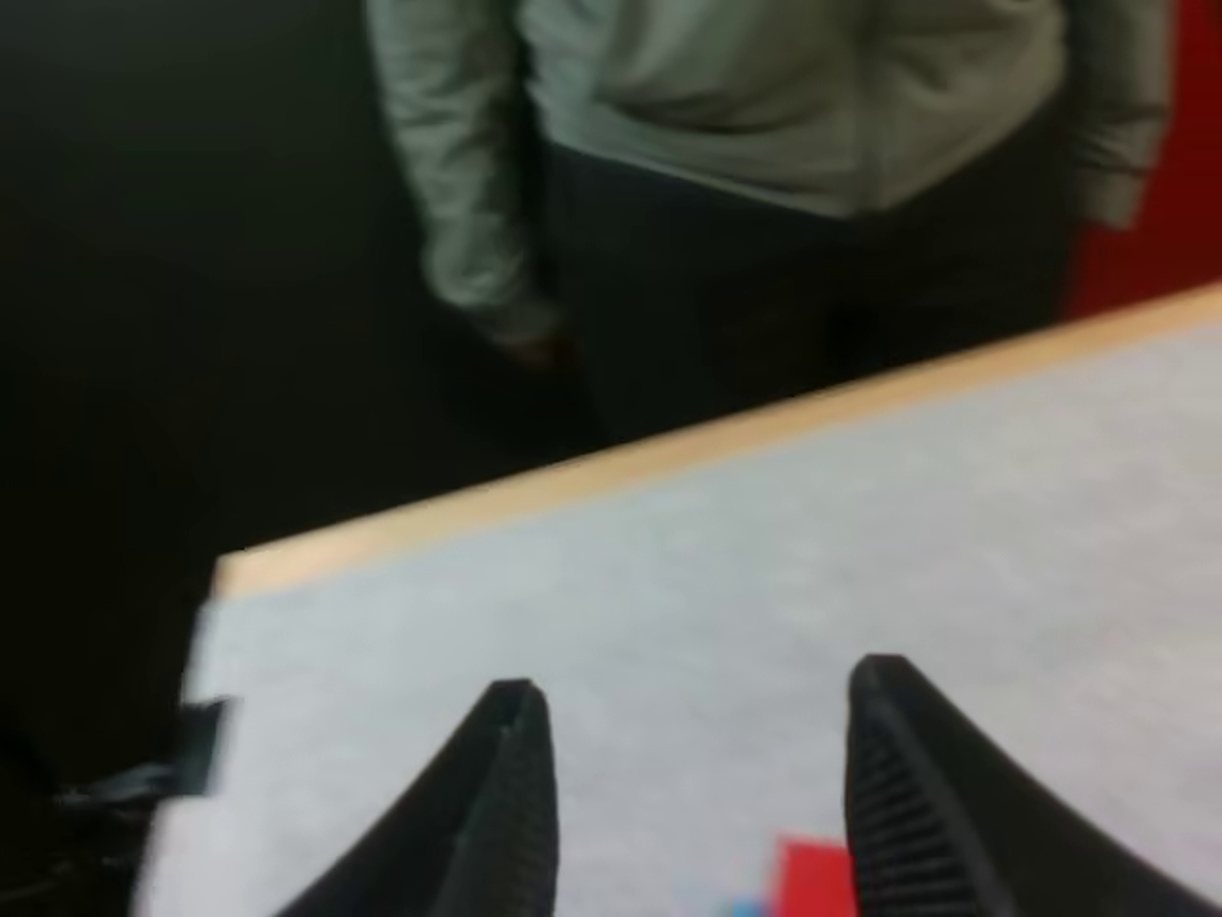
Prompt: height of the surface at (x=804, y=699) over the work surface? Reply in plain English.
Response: It's 0.0 centimetres up.

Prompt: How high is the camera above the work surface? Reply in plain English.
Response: The camera is at 41.4 centimetres.

